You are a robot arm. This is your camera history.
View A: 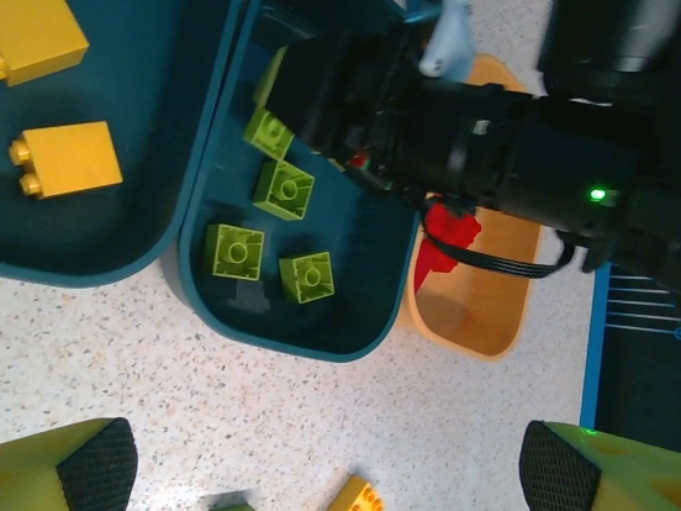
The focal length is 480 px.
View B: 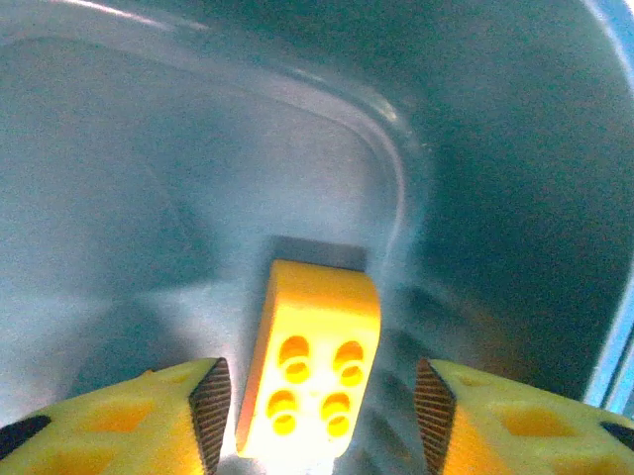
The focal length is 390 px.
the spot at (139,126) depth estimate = 4 inches
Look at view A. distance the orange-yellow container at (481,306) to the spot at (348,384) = 6 inches
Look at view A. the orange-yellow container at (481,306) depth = 19 inches
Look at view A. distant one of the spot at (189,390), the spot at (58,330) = the spot at (189,390)
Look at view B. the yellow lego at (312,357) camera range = 4 inches
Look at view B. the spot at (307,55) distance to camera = 4 inches
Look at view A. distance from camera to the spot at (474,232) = 18 inches
